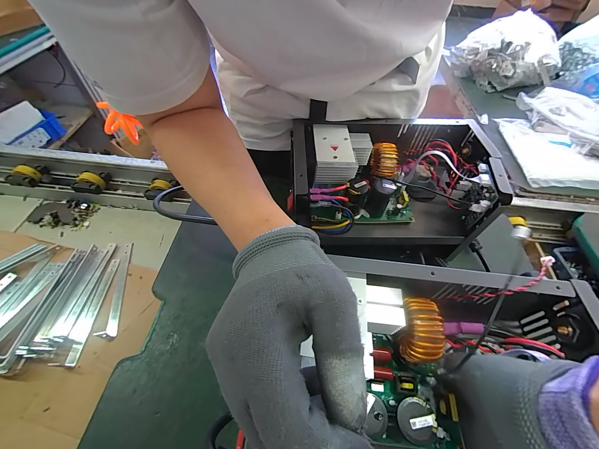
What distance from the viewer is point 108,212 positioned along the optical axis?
0.558 metres

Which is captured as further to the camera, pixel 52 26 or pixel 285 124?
pixel 285 124

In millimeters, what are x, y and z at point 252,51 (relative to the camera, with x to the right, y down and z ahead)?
(-41, -153, 230)

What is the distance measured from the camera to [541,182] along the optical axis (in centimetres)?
56.2

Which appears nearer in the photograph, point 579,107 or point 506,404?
point 506,404

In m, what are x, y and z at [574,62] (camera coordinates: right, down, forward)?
(0.894, -0.527, 0.848)

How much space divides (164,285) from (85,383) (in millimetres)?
178

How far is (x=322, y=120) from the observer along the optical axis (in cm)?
36.6

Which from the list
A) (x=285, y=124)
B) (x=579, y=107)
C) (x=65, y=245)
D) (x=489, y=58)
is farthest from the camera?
(x=489, y=58)

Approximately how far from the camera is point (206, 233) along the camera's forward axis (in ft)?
1.422

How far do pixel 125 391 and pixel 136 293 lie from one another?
18.5 cm

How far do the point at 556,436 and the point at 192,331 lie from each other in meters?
0.351

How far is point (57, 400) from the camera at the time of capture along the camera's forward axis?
36.6 centimetres

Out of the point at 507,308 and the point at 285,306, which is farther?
the point at 507,308

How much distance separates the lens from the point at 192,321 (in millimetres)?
356

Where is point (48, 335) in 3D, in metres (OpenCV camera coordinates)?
(-0.382, 0.169, 0.397)

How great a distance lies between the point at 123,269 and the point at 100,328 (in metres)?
0.107

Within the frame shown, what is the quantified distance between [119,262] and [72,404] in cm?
22.1

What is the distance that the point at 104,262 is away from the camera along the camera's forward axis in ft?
1.593

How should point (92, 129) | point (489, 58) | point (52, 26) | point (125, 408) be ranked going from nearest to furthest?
point (52, 26)
point (125, 408)
point (489, 58)
point (92, 129)

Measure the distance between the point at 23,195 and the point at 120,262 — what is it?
0.303 m

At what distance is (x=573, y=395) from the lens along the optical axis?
0.440 ft

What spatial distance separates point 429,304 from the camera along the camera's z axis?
0.247 m
